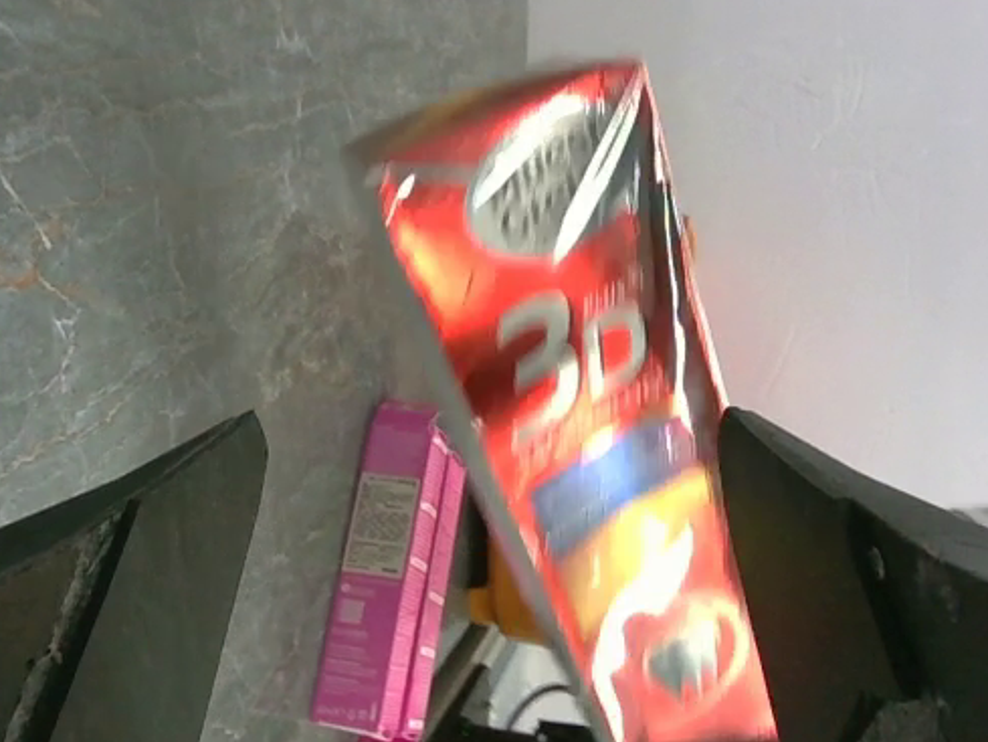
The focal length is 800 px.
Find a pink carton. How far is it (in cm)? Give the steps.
Pixel: (362, 672)
Edges: (354, 730), (412, 407)
Span in the image = sqrt((412 - 354)^2 + (730 - 407)^2) = 328 px
True span ≈ 16.9 cm
Depth = focal length * true span / span in the image = 800 * 16.9 / 328 = 41.2 cm
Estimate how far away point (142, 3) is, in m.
0.264
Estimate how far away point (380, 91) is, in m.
0.456
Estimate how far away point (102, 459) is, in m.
0.253
